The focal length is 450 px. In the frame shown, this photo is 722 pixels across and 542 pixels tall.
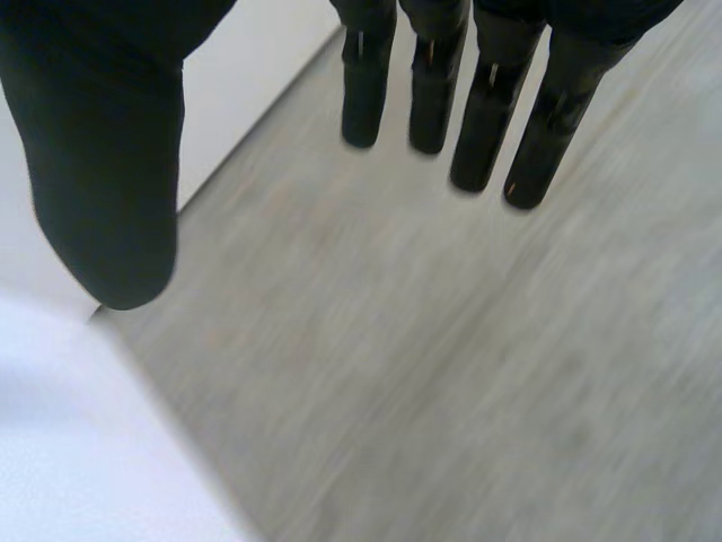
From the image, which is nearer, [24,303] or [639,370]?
[639,370]

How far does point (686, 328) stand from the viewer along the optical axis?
1.730 ft

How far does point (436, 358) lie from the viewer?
622mm

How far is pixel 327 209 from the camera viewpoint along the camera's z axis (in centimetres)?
77.8

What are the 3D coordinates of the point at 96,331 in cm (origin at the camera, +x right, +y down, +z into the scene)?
(-49.3, 12.1, 83.6)

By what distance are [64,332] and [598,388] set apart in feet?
2.727

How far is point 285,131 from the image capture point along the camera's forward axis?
0.884 meters

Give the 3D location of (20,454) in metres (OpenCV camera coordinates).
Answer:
(-0.377, 0.210, 0.494)

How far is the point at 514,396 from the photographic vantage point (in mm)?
569

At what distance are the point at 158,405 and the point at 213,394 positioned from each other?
0.367ft

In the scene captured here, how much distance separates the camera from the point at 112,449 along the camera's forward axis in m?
0.593

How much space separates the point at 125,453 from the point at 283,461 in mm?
216

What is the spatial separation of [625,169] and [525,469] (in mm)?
427

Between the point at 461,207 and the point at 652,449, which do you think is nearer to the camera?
the point at 652,449

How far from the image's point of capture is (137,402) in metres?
0.723

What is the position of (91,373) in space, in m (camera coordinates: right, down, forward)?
(-0.428, 0.171, 0.712)

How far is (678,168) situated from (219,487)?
795 mm

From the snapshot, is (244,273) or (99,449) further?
(244,273)

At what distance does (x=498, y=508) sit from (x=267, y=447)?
0.332 meters

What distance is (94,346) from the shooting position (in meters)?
0.787

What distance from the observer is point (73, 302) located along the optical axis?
2.698 ft
